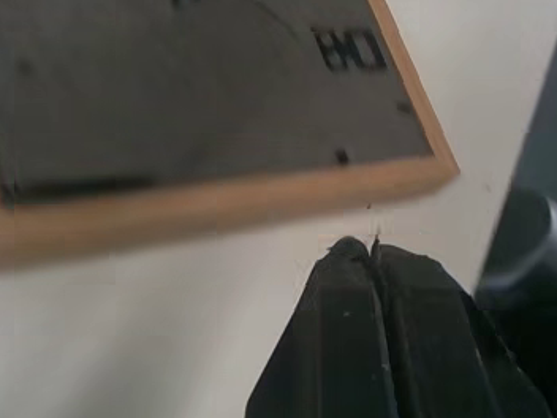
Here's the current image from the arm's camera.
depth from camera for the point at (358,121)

21 centimetres

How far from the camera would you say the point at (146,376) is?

17 centimetres

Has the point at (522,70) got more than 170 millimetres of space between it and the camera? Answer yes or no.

yes

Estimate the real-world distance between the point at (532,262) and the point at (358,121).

25 centimetres

